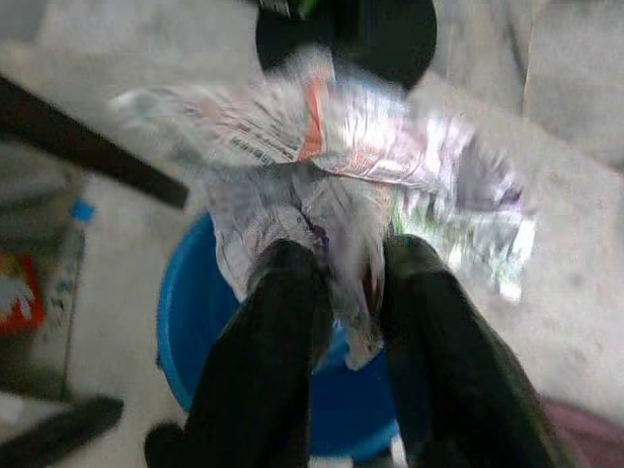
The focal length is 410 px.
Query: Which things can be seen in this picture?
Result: A crumpled printed sheet, a blue container, dark gripper fingers, a round black object, a dark bar and a red item at the left edge are in view.
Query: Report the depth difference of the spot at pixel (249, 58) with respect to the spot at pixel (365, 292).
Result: 54.1 centimetres
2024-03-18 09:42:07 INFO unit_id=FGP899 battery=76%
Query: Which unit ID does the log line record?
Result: The log line records the unit ID FGP899.
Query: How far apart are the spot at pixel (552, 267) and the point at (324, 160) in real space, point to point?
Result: 59.8 centimetres
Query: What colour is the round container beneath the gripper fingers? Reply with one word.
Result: Blue
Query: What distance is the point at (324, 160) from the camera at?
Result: 10.0 centimetres
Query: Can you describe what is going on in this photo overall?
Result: Two dark gripper fingers reach in from the bottom and hold a crumpled, printed sheet above a round blue container. The container sits on a pale floor, with a round black object behind it and a dark bar at the left. The picture is blurry, especially around the sheet.
